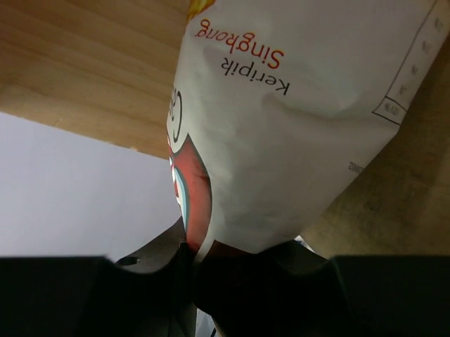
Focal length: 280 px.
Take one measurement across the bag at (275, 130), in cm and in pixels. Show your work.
Actual size ≈ 7.2 cm
Opposite edges: (167, 130), (397, 130)
Apparent size = 397 − 167 = 230 px
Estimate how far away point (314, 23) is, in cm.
7.0
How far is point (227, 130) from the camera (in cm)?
7.7
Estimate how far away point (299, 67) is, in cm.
7.2
